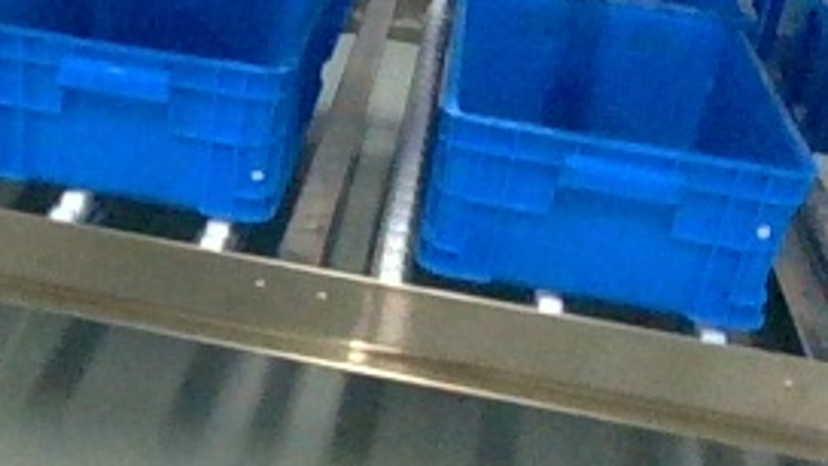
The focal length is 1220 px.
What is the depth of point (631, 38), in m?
1.45
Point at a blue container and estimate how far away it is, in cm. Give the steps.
Position in the image: (622, 162)
Edge pixels: (439, 125), (808, 186)
Apparent size = sqrt((808 - 439)**2 + (186 - 125)**2) = 374 px
True size ~ 32.5 cm
Distance = focal length * true size / apparent size = 1220 * 32.5 / 374 = 106.0 cm
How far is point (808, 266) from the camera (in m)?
1.27
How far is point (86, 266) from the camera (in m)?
1.15
